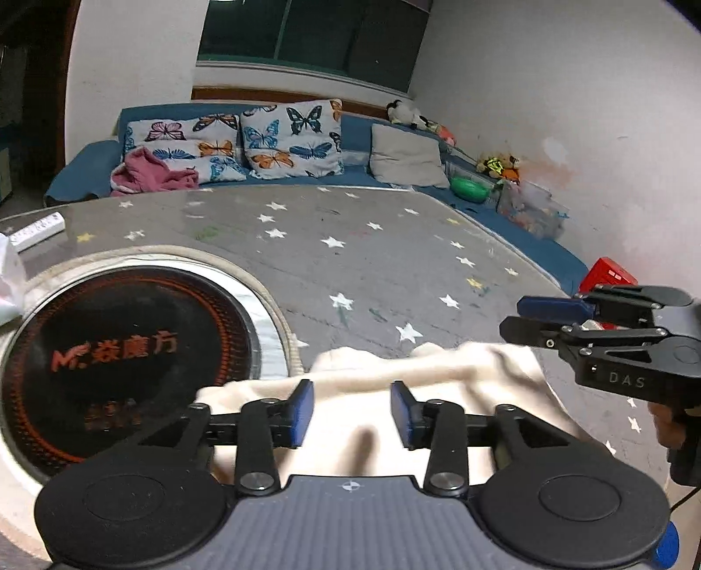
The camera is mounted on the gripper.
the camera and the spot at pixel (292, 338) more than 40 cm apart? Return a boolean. false
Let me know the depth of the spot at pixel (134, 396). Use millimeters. about 175 mm
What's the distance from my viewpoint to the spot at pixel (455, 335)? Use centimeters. about 29.8 cm
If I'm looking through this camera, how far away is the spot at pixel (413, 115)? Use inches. about 81.8 in
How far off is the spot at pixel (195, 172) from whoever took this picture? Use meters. about 1.140 m
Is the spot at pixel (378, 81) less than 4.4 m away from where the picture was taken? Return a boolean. true
